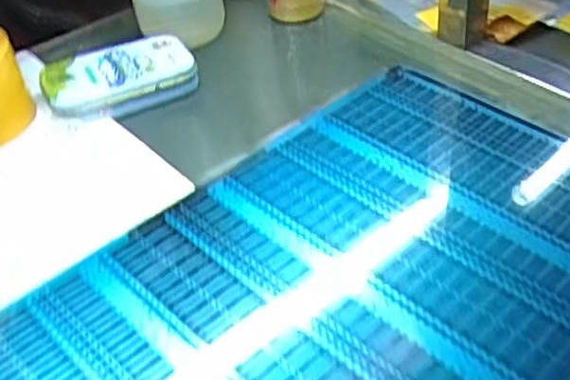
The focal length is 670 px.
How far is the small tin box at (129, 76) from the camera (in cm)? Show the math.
Edges: (44, 98), (195, 59)
Physical span ≈ 11.8 cm
Span in pixels = √((195 − 44)² + (98 − 59)²) = 156 px
Depth = focal length × physical span ÷ span in pixels = 670 × 11.8 ÷ 156 = 50.7 cm
